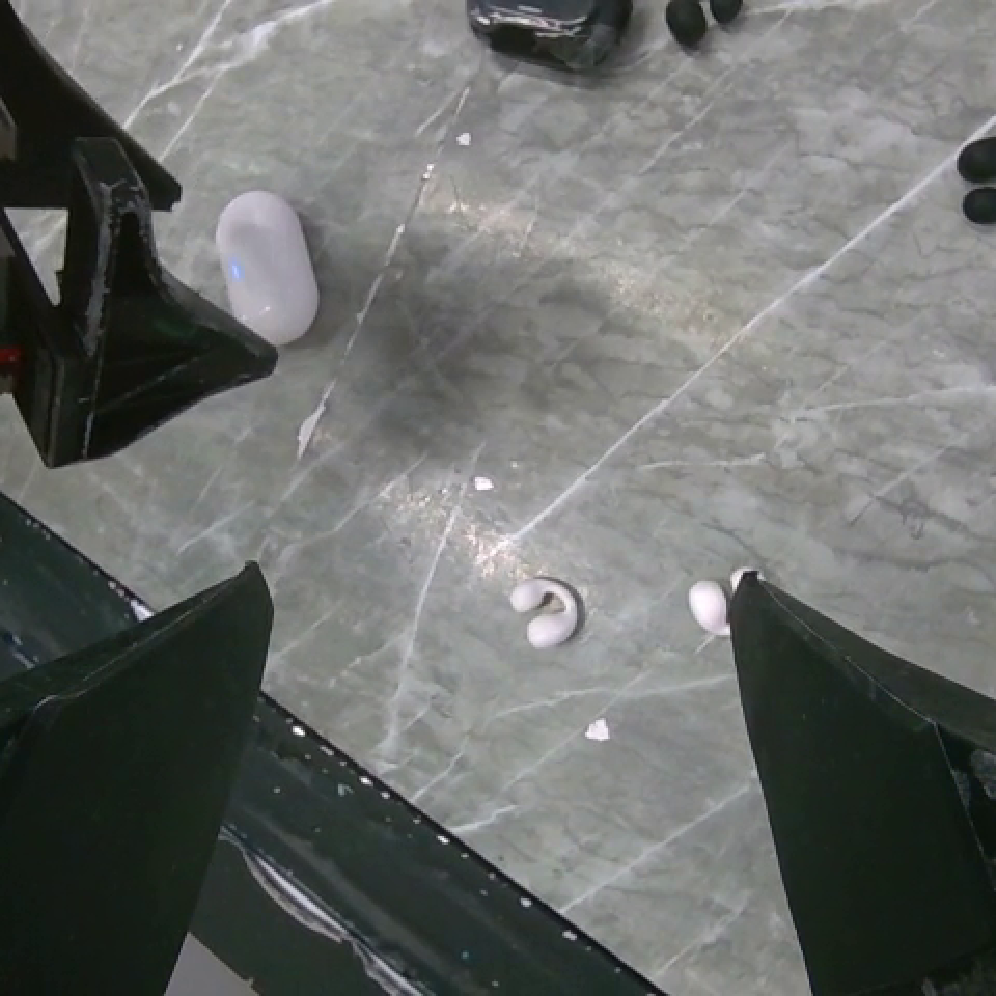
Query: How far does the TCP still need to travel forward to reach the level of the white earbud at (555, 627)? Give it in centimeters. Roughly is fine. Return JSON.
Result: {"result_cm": 8}
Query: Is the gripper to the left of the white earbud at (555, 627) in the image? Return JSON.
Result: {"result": true}
